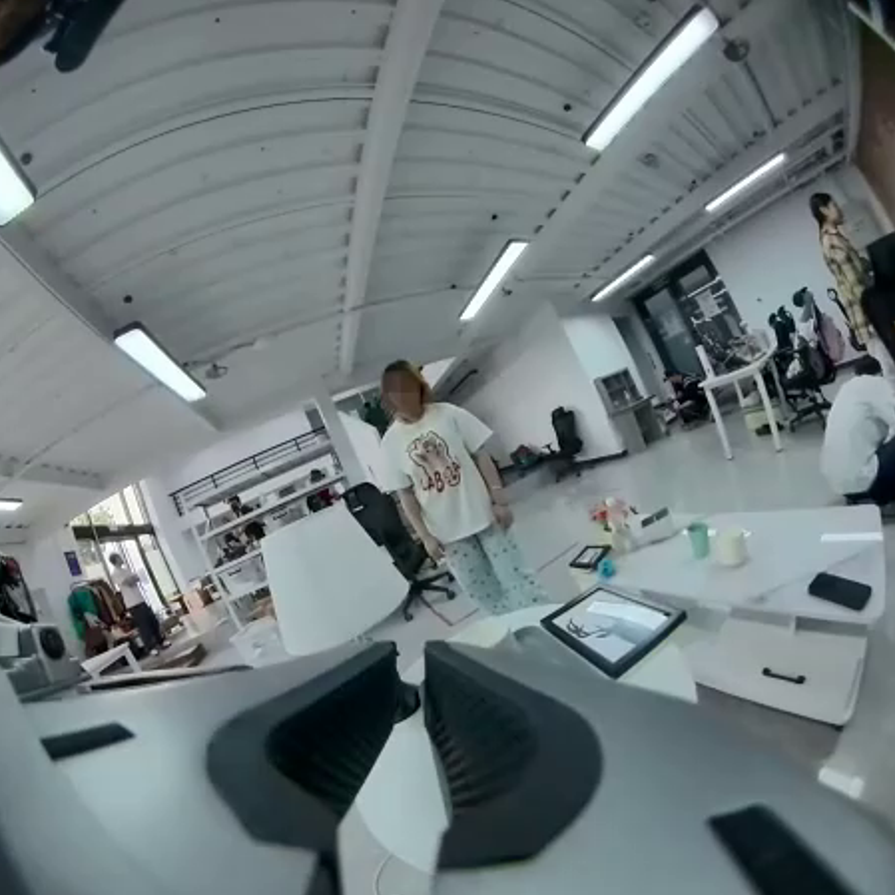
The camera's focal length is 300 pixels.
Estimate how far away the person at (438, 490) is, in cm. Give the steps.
Actual size: about 48.1 cm
Edge pixels: (400, 502), (497, 472)
Apparent size = sqrt((497 - 400)^2 + (502 - 472)^2) = 102 px
Depth = focal length * actual size / apparent size = 300 * 48.1 / 102 = 141.5 cm
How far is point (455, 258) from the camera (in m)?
2.59
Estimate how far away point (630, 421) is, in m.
3.86
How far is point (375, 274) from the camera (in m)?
2.43
